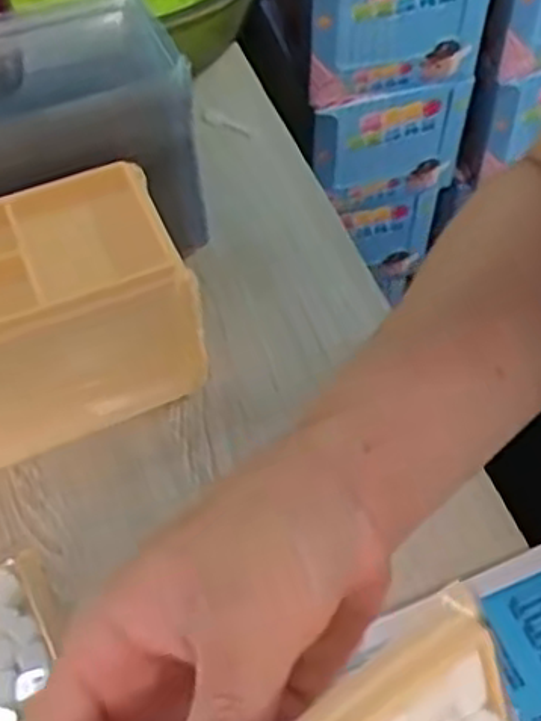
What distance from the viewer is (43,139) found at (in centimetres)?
39.1

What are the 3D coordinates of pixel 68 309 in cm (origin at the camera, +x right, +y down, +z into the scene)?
(-8.3, -2.1, 36.1)

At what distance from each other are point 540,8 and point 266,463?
570 mm

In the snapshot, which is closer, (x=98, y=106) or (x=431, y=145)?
(x=98, y=106)

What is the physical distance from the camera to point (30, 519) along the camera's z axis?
0.415 metres

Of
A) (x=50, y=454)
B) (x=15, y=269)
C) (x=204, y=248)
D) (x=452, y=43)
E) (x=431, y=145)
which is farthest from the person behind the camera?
(x=431, y=145)

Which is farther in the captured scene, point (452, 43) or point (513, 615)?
point (452, 43)

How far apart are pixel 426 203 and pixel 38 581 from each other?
0.616 meters

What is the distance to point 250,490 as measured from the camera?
254 millimetres

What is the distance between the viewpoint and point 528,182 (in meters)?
0.375

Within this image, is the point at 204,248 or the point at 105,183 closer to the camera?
the point at 105,183

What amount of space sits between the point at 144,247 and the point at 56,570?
150 mm

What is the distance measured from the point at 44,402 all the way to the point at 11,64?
0.174 meters

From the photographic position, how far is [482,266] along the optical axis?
0.346 m

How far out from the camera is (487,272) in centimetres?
34.3

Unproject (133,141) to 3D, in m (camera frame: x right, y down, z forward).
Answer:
(-0.065, -0.105, 0.415)

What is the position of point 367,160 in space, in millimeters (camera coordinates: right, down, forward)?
(88, -182, 801)

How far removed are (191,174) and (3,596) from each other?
0.221 metres

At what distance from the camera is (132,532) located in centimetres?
41.0

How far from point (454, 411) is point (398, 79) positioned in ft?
1.632

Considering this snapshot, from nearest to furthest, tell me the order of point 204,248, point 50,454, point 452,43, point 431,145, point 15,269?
point 15,269, point 50,454, point 204,248, point 452,43, point 431,145

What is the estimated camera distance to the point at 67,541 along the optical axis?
405 millimetres

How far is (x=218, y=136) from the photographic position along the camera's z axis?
55.3 cm
